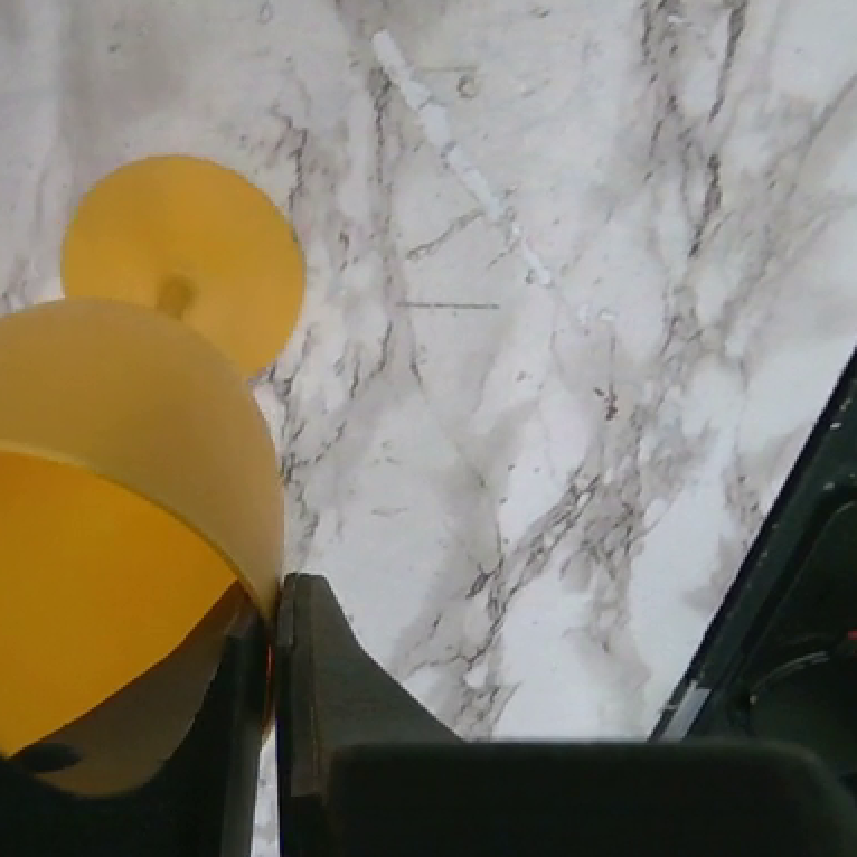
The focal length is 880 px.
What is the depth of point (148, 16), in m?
0.231
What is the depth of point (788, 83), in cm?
24.2
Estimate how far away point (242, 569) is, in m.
0.124
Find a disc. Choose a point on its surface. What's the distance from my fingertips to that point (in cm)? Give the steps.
Where the fingertips would meet: pixel (276, 595), depth ≈ 14.9 cm
Disc: pixel (180, 238), depth ≈ 25.9 cm
Forward = object depth - fingertip depth = 25.9 - 14.9 = 11.0 cm
Right of the fingertips ≈ -3.4 cm
Down from the fingertips ≈ -9.2 cm
Straight-line distance = sqrt(forward^2 + right^2 + down^2) = sqrt(11.0^2 + (-3.4)^2 + (-9.2)^2) = 14.7 cm
